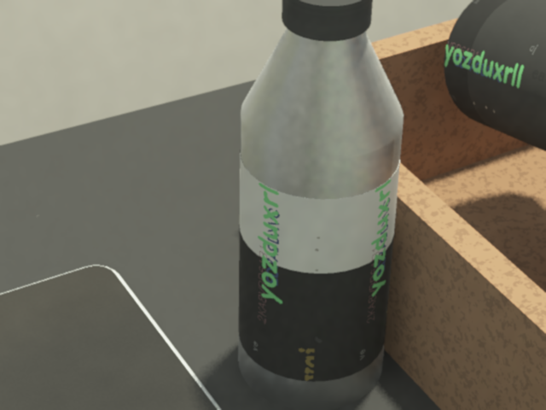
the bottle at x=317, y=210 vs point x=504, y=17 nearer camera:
The bottle at x=317, y=210.
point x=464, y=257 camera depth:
53.1cm.
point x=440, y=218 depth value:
54.9cm.
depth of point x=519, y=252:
65.1cm.
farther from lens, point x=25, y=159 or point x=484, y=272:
Point x=25, y=159.
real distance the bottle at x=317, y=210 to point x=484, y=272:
6.2cm.
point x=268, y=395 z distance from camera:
57.7cm.
